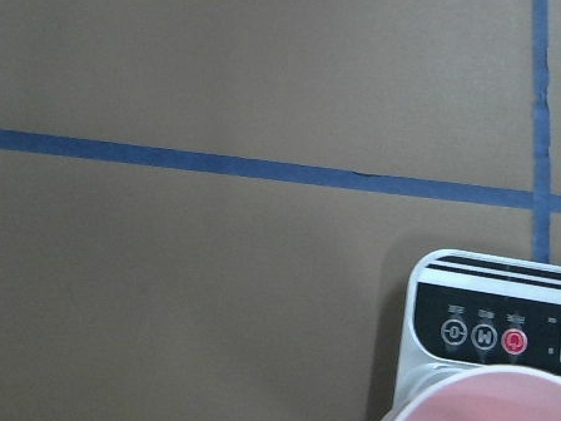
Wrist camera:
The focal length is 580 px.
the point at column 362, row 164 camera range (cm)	30
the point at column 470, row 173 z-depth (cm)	30
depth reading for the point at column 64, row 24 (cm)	31
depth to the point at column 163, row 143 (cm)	30
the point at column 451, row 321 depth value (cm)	27
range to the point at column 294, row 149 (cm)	30
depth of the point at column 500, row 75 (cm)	32
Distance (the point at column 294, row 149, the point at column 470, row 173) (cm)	9
